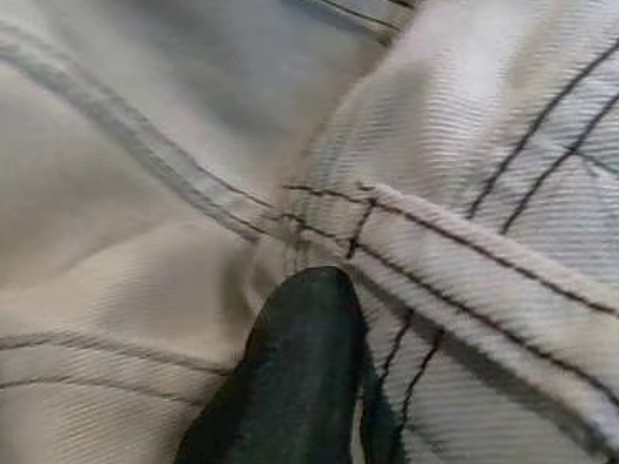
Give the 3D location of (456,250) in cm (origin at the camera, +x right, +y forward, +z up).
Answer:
(1.6, 7.1, -0.2)

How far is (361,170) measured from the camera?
96mm

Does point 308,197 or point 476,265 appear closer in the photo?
point 476,265

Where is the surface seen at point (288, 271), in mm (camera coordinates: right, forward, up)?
(-3, 105, -6)

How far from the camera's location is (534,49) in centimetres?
8.4

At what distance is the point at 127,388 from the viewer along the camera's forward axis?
9.8 cm

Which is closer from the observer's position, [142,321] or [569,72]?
[569,72]

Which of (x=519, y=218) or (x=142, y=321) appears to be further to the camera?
(x=142, y=321)

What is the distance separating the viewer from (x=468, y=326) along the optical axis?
0.219 ft

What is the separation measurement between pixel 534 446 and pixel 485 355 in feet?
0.03

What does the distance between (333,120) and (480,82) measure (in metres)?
0.03

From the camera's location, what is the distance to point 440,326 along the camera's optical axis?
69 mm

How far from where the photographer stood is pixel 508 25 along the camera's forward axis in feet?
0.30

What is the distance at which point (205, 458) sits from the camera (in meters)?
0.06

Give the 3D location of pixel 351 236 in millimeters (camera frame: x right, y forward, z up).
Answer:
(6, 88, -1)

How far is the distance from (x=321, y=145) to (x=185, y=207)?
0.088 ft

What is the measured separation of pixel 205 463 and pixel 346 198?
44 mm

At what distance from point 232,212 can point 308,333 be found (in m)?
0.05

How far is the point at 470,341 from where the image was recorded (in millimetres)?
66

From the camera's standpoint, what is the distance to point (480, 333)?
0.215 ft
